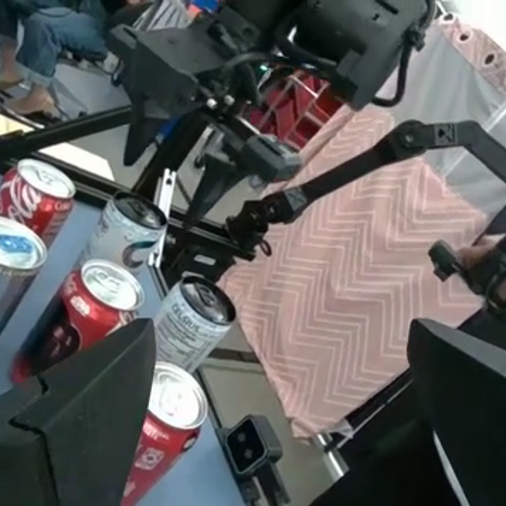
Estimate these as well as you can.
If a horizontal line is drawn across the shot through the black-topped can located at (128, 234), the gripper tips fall below it.
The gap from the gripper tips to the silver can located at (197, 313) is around 22.9 centimeters.
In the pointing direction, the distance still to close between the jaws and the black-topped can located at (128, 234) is 27.1 centimeters.
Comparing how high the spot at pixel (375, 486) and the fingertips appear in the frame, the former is lower.
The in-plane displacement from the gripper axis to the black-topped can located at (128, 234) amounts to 10.5 centimeters to the left and 5.6 centimeters down.
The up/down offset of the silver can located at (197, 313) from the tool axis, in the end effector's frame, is 9.6 centimeters down.
